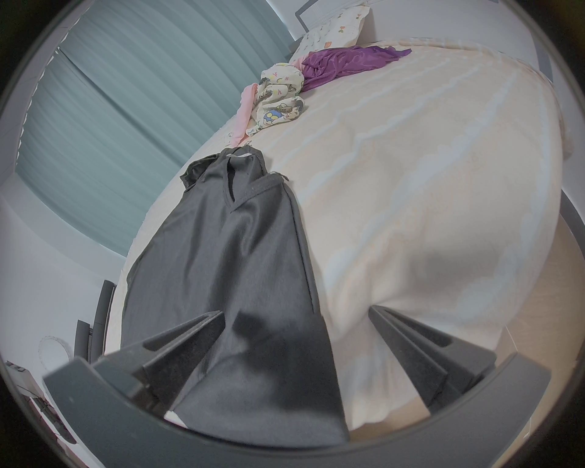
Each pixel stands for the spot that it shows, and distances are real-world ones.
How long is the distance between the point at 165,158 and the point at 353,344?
6.185 ft

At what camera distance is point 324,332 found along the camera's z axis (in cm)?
7.3

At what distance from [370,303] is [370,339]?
0.061ft

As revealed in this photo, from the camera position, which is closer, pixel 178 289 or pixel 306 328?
pixel 306 328

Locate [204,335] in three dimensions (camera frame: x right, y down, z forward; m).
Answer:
(-0.046, 0.053, 0.068)

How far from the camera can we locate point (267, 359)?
0.255ft

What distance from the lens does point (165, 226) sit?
35.3 centimetres

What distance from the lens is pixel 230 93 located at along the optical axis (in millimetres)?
1064

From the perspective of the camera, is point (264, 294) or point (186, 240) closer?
point (264, 294)

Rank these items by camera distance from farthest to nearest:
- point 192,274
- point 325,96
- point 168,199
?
point 168,199
point 325,96
point 192,274

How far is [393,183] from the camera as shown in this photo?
3.72 inches

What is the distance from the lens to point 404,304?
63 millimetres

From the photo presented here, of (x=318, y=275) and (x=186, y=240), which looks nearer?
(x=318, y=275)

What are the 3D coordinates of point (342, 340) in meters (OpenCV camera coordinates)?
(0.026, 0.055, 0.070)

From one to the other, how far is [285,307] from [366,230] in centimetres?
6.8

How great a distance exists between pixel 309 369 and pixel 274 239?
0.091 m

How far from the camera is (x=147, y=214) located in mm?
1025

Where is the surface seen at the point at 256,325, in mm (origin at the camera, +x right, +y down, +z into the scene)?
(-23, 59, 93)

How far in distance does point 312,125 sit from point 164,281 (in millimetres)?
336

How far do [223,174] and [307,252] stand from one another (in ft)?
0.723

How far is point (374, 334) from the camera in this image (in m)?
0.065

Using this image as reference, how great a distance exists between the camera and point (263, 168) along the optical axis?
18.9 centimetres

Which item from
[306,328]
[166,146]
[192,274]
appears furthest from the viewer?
[166,146]
